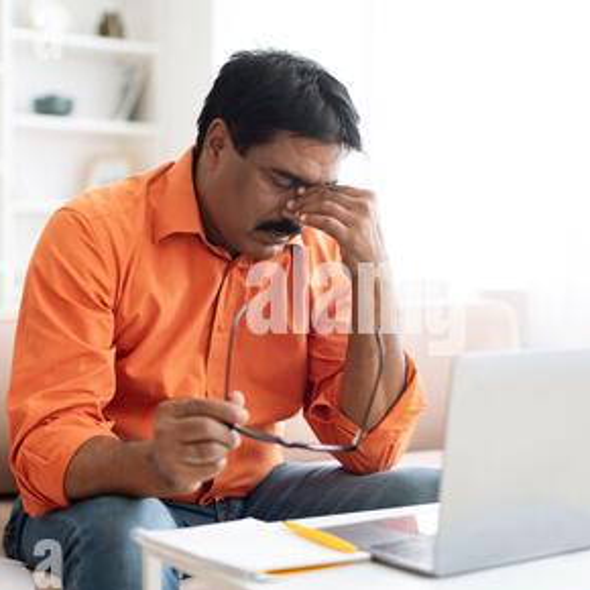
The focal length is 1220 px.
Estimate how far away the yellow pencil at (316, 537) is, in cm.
130.7
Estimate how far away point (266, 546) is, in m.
1.25
